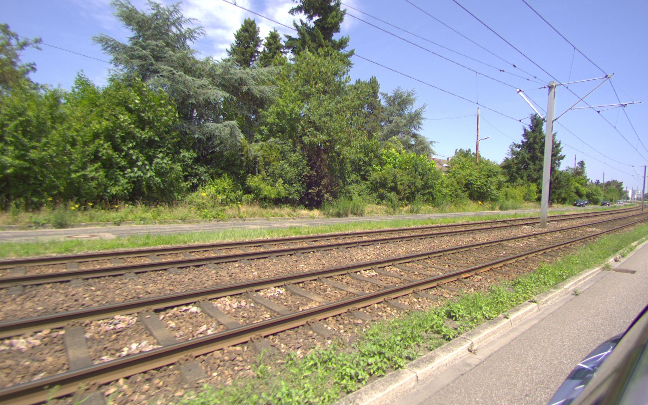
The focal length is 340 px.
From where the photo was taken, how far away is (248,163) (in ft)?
62.6

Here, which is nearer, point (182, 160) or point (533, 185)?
point (182, 160)

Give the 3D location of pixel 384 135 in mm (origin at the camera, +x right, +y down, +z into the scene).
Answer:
(9475, -8873, 48875)

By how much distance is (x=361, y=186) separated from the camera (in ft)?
91.6

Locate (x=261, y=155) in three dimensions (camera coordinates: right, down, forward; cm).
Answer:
(-332, -234, 1901)

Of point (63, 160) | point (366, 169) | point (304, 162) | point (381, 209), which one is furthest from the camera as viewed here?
point (366, 169)

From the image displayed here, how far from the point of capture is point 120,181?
14260 millimetres

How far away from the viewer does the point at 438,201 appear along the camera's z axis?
3001 cm

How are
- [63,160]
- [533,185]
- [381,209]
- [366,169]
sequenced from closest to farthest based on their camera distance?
[63,160], [381,209], [366,169], [533,185]

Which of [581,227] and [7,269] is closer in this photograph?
[7,269]

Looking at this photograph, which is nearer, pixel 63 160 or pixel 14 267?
pixel 14 267

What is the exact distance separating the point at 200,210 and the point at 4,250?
373 inches

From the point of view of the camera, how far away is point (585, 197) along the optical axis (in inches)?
3030

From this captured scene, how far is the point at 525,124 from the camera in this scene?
2275 inches

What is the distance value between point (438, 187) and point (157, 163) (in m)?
23.5

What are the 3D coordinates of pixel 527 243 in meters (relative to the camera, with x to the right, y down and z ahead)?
(6.94, 1.46, 11.20)

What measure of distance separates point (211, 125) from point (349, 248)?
12159 millimetres

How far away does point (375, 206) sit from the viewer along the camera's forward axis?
80.9ft

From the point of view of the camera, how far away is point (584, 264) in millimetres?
7507

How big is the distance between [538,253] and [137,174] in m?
14.9

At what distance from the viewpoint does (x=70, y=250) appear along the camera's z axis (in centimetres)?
736

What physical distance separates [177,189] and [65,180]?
4.41 meters

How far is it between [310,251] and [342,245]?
119 centimetres
